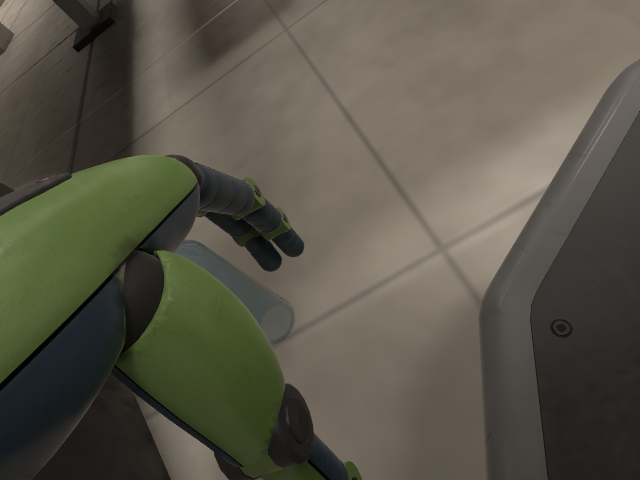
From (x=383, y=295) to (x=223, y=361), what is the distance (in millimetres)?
436

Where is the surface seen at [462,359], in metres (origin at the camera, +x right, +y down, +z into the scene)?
(0.160, 0.135, 0.421)

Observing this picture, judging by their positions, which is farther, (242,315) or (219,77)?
(219,77)

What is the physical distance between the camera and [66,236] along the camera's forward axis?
65mm

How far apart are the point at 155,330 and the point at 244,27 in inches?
49.19

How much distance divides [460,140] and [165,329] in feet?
1.886

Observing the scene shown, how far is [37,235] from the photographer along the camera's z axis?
62mm

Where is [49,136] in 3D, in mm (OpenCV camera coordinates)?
(-1048, -401, 1448)

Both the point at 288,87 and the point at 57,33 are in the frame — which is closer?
the point at 288,87

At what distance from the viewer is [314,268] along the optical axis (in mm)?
574

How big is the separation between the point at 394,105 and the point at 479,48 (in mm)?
168

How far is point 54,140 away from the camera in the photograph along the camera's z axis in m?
1.400

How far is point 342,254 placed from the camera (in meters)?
0.563

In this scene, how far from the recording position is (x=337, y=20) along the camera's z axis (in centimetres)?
89.7

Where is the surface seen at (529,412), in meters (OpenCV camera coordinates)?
(0.090, 0.074, 0.160)

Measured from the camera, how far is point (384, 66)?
0.734 m

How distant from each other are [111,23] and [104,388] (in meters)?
1.938

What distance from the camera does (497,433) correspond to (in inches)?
6.47

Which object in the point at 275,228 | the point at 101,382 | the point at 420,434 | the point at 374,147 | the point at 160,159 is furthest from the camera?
the point at 374,147

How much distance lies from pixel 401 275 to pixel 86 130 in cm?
129.1

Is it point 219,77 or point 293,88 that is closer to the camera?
point 293,88

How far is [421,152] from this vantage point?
0.589 m

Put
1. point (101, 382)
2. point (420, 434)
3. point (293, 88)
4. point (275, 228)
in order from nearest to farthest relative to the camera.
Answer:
point (101, 382) → point (275, 228) → point (420, 434) → point (293, 88)
